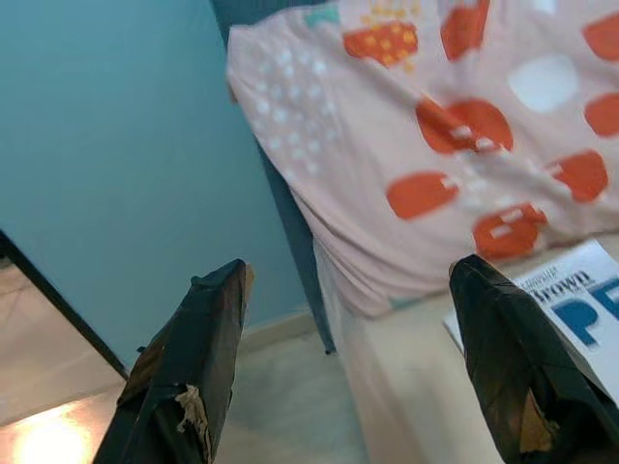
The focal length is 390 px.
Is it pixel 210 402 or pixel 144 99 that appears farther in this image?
pixel 144 99

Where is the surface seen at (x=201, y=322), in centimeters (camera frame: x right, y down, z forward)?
(-2.1, 1.8, 7.5)

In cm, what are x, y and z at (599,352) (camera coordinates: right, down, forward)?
(20.5, 9.0, 27.7)

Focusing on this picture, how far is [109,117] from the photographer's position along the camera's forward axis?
55.7 cm

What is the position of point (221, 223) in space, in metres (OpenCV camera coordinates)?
(-0.161, -0.005, 0.714)

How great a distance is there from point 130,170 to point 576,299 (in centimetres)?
59.9

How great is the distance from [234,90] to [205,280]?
0.390 metres

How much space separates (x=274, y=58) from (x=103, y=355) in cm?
71.3

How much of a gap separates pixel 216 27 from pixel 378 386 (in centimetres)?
48.2

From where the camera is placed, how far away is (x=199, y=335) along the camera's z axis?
7.2 centimetres

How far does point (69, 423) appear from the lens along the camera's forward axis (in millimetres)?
893

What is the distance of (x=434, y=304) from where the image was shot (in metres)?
0.376

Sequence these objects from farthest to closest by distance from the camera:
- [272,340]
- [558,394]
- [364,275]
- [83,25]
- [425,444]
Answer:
1. [272,340]
2. [83,25]
3. [364,275]
4. [425,444]
5. [558,394]

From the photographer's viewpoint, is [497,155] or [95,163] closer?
[497,155]

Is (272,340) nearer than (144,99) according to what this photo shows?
No

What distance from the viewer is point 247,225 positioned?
2.393ft

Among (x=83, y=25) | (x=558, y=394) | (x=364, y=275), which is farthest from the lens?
(x=83, y=25)

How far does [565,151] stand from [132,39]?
0.516 meters

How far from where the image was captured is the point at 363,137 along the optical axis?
0.355 m

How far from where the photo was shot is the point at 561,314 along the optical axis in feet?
1.007

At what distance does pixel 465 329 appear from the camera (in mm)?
97

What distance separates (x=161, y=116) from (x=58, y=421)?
0.789 m

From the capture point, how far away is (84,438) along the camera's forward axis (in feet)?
2.813
